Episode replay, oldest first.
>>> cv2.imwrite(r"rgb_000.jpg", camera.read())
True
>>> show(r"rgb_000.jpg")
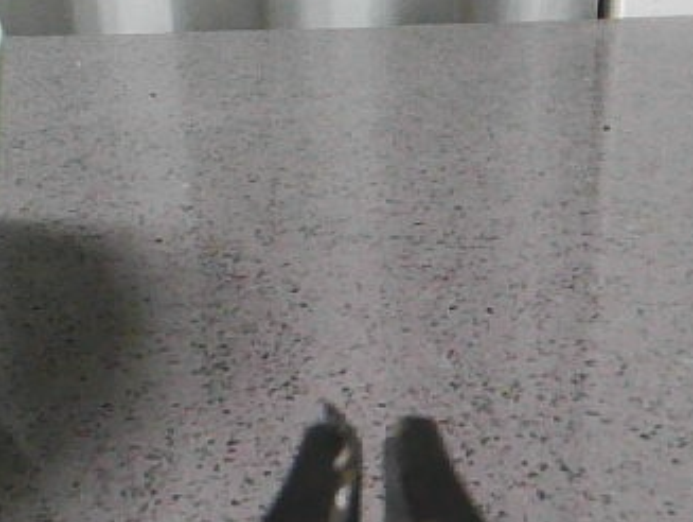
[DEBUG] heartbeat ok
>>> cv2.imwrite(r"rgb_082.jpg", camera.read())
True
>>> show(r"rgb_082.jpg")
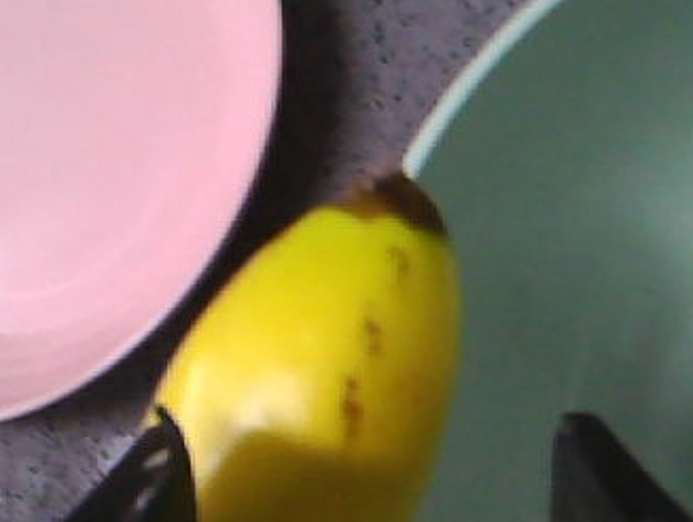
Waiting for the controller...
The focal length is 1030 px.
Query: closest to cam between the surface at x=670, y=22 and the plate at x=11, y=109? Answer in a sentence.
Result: The surface at x=670, y=22 sits closer.
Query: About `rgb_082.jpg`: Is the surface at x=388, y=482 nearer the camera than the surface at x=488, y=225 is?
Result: yes
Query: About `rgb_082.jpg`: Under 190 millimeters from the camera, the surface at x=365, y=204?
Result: yes
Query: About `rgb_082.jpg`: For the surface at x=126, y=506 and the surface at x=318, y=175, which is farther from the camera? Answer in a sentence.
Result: The surface at x=318, y=175 is further away.
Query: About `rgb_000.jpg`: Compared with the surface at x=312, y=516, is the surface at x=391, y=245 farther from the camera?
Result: yes
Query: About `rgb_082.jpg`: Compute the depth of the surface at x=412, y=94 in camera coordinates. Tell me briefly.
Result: 290 millimeters.
